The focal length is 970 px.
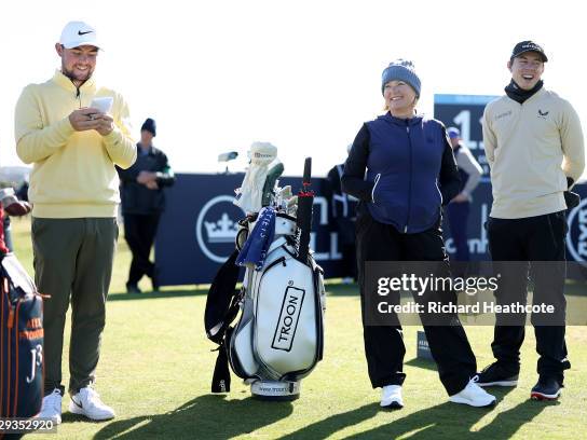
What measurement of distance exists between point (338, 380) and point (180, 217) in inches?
256

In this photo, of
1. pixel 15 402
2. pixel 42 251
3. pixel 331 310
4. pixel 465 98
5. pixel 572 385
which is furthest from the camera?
pixel 465 98

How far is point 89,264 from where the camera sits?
5.17 metres

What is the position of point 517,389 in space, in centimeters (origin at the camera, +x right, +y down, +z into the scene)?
(138, 104, 594)

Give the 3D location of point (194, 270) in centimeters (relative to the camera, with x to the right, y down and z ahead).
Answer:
(-128, 65, 1256)

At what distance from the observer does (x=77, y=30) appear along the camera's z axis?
4.98 metres

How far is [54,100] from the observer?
5074 mm

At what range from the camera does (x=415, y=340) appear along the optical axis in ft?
26.2

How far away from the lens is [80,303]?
17.1ft

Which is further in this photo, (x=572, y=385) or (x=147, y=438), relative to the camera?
(x=572, y=385)

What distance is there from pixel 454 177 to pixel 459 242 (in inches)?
258

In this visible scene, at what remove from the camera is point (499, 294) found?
608cm

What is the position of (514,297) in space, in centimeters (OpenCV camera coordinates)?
(137, 48, 599)

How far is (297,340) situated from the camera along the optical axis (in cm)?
544

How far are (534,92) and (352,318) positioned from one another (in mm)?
4186

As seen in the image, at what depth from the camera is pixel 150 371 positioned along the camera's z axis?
6.64 meters

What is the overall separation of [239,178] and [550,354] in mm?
7628

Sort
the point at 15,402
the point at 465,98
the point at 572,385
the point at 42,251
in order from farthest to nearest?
the point at 465,98, the point at 572,385, the point at 42,251, the point at 15,402

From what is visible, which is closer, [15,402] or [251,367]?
[15,402]

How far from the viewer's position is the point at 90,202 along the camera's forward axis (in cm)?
509

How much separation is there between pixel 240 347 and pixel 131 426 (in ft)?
2.68

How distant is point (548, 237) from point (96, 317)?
8.73 ft

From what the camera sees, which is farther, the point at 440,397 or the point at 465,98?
the point at 465,98
